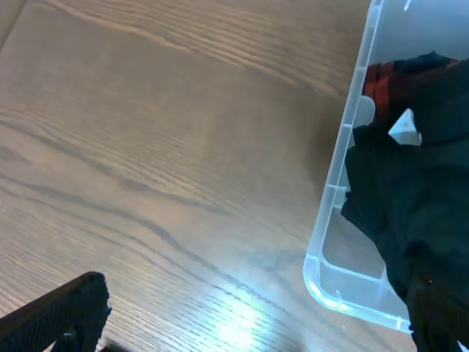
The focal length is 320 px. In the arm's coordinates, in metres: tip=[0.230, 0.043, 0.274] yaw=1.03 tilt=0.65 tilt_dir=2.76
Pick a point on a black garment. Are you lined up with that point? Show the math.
Black garment: pixel (451, 199)
Where the gripper would land if it went straight down: (279, 249)
Gap right in the picture ≈ 0.129 m
Gap up in the picture ≈ 0.043 m
Picture right, in the arm's axes = (cos(yaw), sin(yaw)) = (cos(1.03), sin(1.03)) = (0.515, 0.857)
Picture up, in the arm's axes = (-sin(yaw), cos(yaw)) = (-0.857, 0.515)
Move = gap right * picture right + gap up * picture up = 0.129 * (0.515, 0.857) + 0.043 * (-0.857, 0.515) = (0.030, 0.133) m
New position = tip + move = (0.230, 0.043) + (0.030, 0.133) = (0.260, 0.176) m
Distance to move = sqrt(0.030^2 + 0.133^2) = 0.136 m
Lined up (within 0.02 m)? 0.136 >= 0.02, so no
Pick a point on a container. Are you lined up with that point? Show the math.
Container: pixel (415, 27)
Where the gripper would land if it went straight down: (279, 249)
Gap right in the picture ≈ 0.133 m
Gap up in the picture ≈ 0.208 m
Picture right, in the arm's axes = (cos(yaw), sin(yaw)) = (cos(1.03), sin(1.03)) = (0.515, 0.857)
Picture up, in the arm's axes = (-sin(yaw), cos(yaw)) = (-0.857, 0.515)
Move = gap right * picture right + gap up * picture up = 0.133 * (0.515, 0.857) + 0.208 * (-0.857, 0.515) = (-0.110, 0.221) m
New position = tip + move = (0.230, 0.043) + (-0.110, 0.221) = (0.120, 0.264) m
Distance to move = sqrt((-0.110)^2 + 0.221^2) = 0.247 m
Lined up (within 0.02 m)? 0.247 >= 0.02, so no
